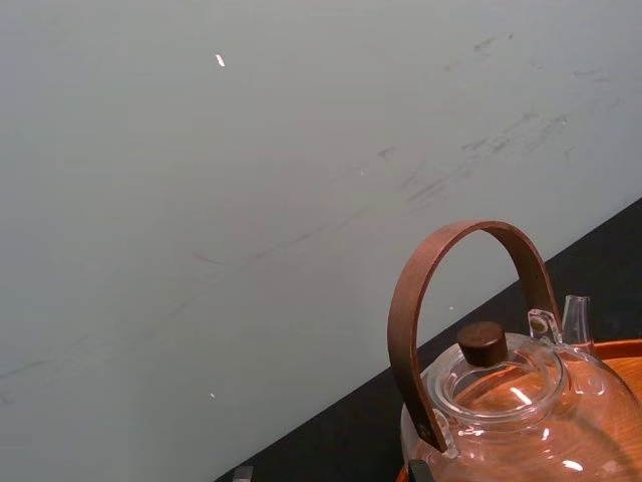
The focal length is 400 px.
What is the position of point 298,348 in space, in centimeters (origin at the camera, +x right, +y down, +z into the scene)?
(-2.8, 11.4, 42.1)

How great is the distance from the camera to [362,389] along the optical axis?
43.6 cm

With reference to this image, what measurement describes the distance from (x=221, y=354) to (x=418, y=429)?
0.809 feet

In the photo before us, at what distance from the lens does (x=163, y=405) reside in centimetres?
39.4

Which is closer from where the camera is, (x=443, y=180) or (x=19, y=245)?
(x=19, y=245)

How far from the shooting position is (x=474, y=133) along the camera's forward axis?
44.0cm

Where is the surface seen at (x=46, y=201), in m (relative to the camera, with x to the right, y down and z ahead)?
(-0.240, -0.034, 0.340)

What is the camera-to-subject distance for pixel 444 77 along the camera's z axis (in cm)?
41.8

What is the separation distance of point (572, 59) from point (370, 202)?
0.980ft

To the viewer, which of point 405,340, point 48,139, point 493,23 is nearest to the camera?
point 405,340

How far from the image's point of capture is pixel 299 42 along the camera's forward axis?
0.370 m

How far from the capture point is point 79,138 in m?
0.339

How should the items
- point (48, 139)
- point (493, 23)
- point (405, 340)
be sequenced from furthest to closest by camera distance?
point (493, 23) → point (48, 139) → point (405, 340)

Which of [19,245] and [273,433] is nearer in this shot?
[19,245]

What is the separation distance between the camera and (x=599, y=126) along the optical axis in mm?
488

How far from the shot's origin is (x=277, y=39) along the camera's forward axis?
36.5 cm

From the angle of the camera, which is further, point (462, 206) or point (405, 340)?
point (462, 206)

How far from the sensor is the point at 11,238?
1.112 feet

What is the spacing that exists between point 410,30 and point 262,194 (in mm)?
222

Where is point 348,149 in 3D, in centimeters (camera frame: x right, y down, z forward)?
(2.4, -9.3, 40.1)

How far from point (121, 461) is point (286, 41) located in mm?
438

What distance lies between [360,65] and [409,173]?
119 mm

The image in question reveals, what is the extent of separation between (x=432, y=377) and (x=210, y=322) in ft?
0.770
